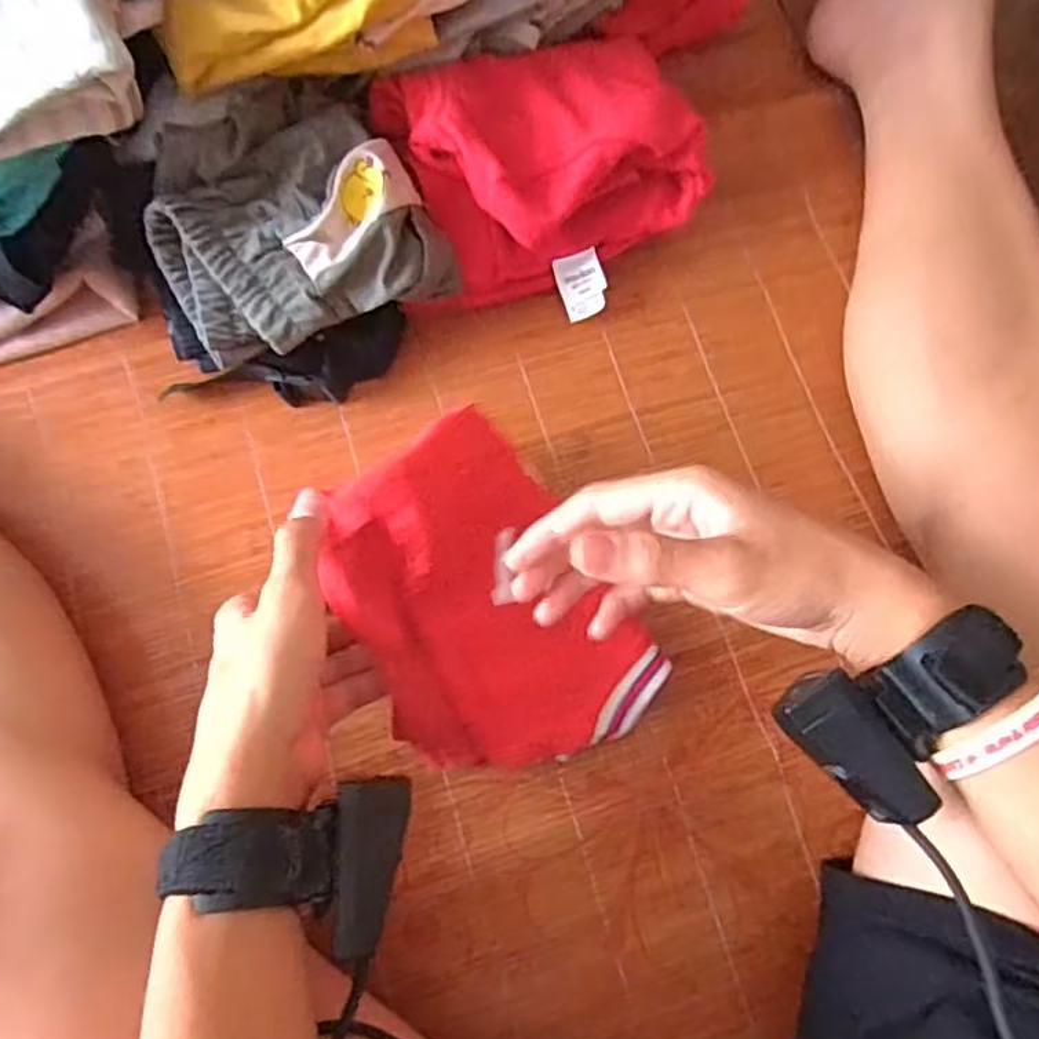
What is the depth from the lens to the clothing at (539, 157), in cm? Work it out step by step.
Edges: (426, 207), (674, 85)
True size across the line of sight ≈ 18.0 cm
Size in the image = √((674 − 426)² + (207 − 85)²) = 276 px
Focal length ≈ 780 px
Depth = focal length × true size ÷ size in the image = 780 × 18.0 ÷ 276 = 50.9 cm
